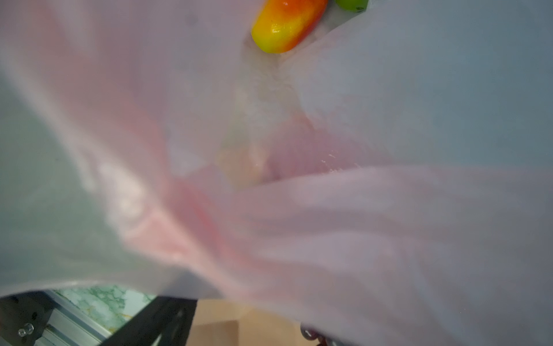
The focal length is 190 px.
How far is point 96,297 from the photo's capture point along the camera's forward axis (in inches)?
9.66

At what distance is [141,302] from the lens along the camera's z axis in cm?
24.0

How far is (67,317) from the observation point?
25.0 centimetres

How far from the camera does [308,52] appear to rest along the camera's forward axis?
20.2 centimetres

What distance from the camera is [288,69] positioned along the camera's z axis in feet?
0.67

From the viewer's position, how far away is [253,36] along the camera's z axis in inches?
7.49

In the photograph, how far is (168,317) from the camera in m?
0.07

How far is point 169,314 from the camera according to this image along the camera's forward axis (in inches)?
2.90

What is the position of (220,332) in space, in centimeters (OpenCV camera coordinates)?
(-6.9, 14.8, 18.6)

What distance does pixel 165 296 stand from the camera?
0.07 metres

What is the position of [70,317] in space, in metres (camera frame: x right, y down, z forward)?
(-0.285, 0.180, 0.250)

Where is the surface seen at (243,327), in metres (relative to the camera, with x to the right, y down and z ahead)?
(-0.050, 0.153, 0.198)
